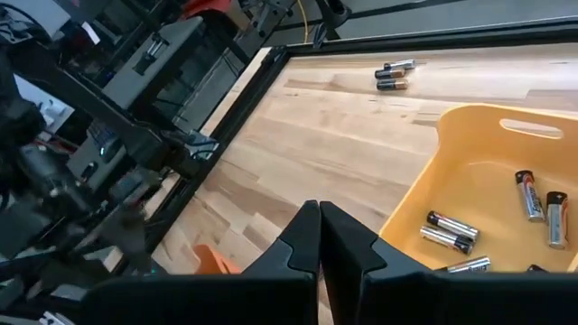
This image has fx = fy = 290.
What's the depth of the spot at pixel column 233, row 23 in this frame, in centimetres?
about 339.9 cm

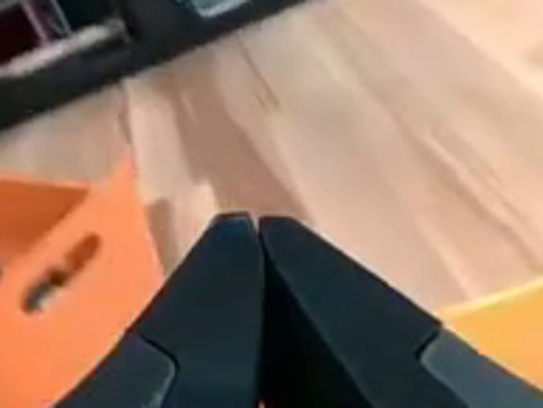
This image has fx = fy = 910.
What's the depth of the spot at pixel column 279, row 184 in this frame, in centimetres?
about 50.9 cm

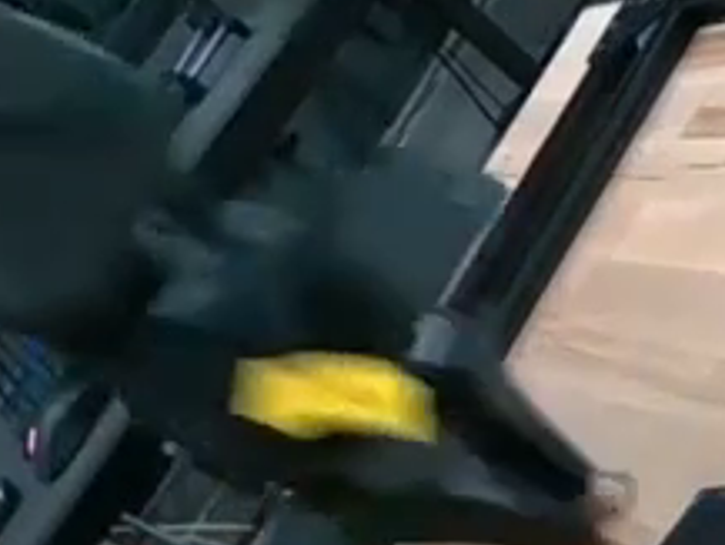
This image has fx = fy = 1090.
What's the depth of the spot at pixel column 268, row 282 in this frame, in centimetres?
about 30.7 cm

